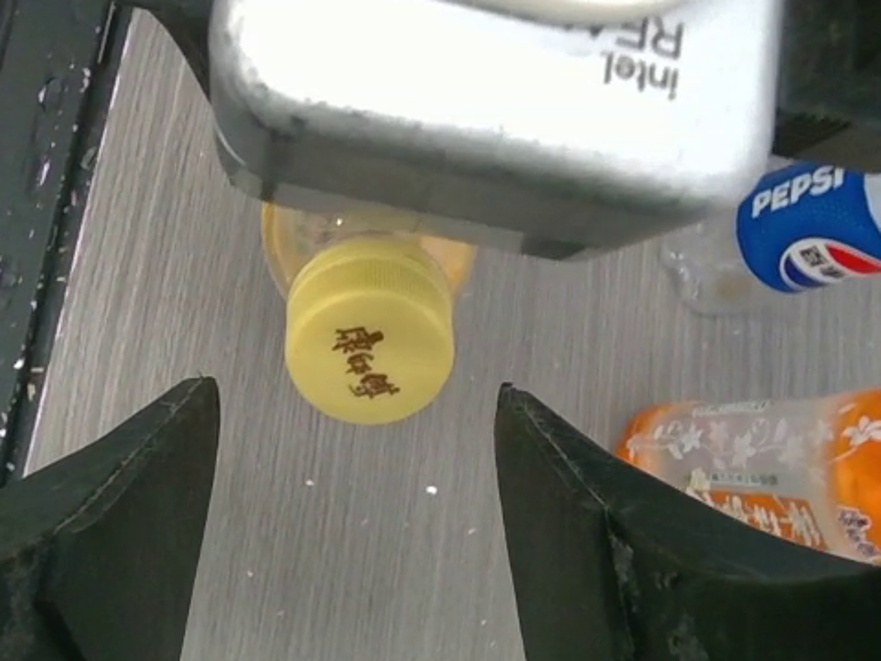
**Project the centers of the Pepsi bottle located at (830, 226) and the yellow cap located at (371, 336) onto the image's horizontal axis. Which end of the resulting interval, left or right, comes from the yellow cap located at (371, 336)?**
Left

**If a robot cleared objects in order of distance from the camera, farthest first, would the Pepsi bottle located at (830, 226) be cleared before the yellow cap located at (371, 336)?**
Yes

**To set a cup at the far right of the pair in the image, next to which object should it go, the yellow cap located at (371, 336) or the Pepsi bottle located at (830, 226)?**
The Pepsi bottle

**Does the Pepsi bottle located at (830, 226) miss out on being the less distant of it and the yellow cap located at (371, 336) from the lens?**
Yes

